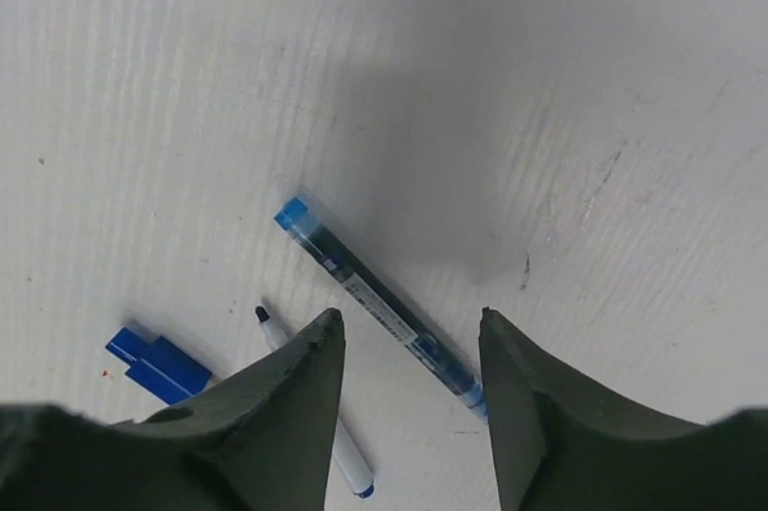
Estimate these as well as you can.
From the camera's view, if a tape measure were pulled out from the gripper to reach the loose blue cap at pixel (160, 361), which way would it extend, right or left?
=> Left.
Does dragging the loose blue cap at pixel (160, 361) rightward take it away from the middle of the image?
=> No.
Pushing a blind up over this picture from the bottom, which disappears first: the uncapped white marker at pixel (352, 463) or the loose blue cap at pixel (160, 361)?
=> The uncapped white marker.
